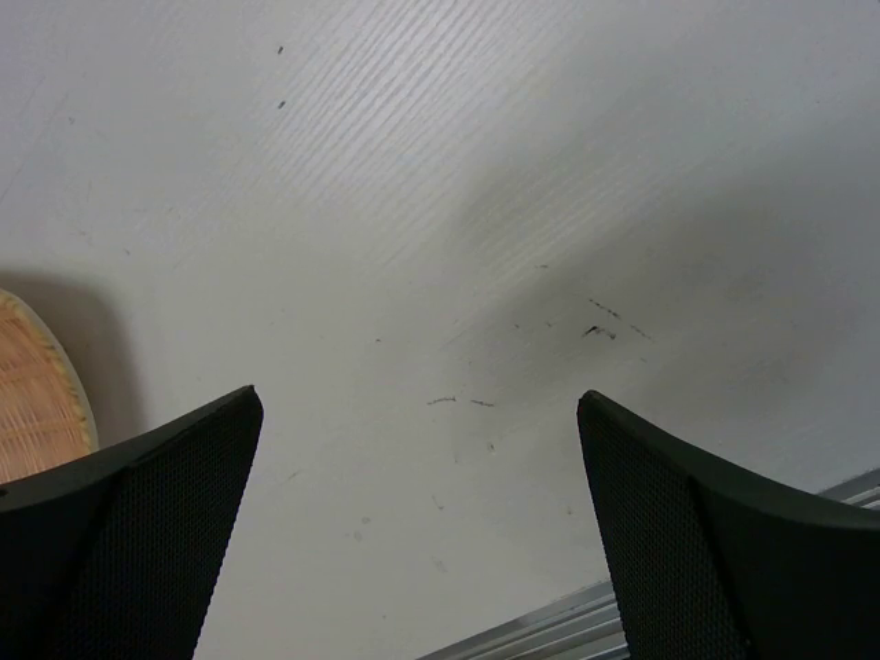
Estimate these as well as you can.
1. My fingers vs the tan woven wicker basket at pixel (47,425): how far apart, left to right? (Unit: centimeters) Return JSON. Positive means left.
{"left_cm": 25}
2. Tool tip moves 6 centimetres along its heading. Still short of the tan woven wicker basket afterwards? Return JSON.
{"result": true}
